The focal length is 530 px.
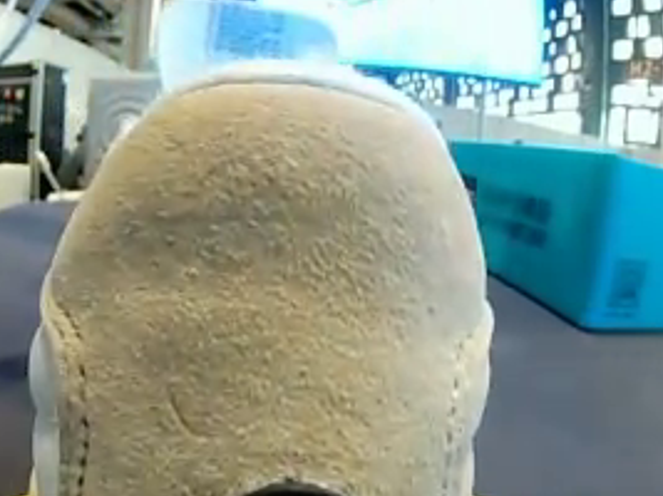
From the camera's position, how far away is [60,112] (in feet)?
13.897

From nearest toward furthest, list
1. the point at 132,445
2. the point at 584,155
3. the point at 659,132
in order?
the point at 132,445 → the point at 584,155 → the point at 659,132

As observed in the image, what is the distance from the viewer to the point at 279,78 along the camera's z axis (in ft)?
0.235

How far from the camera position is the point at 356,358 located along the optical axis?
6.8 cm

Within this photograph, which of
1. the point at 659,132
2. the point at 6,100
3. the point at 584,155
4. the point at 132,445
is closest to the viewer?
the point at 132,445

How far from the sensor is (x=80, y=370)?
63mm

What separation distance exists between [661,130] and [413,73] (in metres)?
4.890

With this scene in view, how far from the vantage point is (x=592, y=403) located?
0.257 m

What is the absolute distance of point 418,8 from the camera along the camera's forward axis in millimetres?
1635

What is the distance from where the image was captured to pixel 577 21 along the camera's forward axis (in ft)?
18.699

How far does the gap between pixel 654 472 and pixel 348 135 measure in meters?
0.221

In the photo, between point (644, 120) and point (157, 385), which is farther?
point (644, 120)

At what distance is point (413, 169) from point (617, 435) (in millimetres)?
224

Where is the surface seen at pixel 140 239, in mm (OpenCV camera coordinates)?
(-25, -1, 66)

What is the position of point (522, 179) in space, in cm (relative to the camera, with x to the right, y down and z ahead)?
(18.9, -6.9, 49.1)

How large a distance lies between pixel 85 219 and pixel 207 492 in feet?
0.137

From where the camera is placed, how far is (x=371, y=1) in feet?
5.490

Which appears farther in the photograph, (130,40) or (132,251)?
(130,40)

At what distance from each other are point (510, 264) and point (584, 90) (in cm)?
644.3

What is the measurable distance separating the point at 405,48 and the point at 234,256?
1.766 metres

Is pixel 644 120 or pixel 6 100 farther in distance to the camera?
pixel 644 120

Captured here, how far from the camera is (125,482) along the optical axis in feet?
0.196

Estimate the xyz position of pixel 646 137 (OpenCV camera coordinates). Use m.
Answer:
(3.683, -1.345, 5.192)
